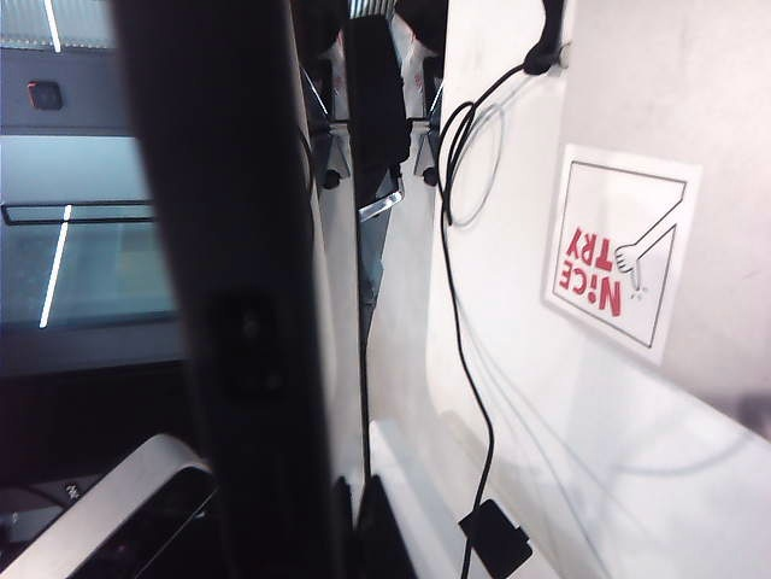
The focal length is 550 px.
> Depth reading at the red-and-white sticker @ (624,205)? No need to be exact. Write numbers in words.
Two hundred sixty-two millimetres.
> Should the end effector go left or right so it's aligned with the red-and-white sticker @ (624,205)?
Right.
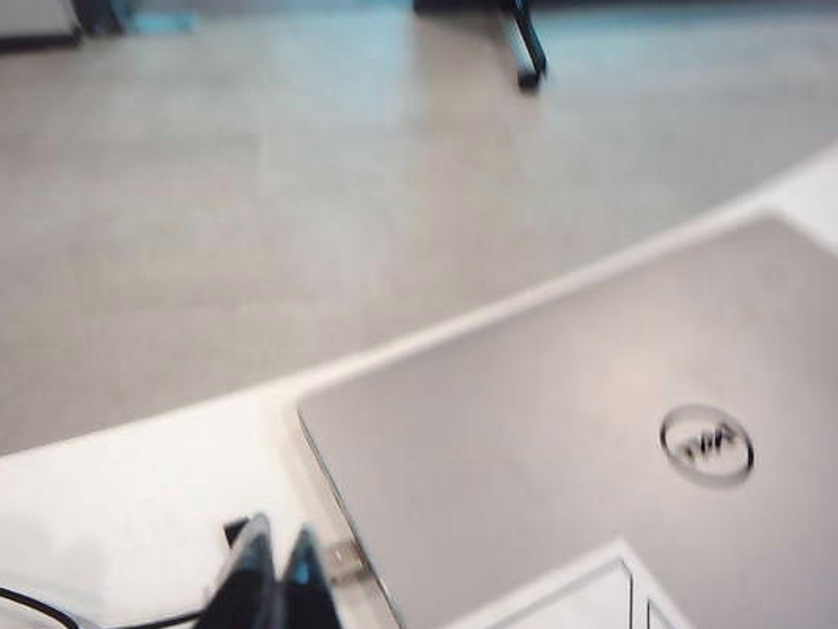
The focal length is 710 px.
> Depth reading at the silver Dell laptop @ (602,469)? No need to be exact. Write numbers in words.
Three hundred twenty-four millimetres.
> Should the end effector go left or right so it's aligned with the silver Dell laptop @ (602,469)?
Right.
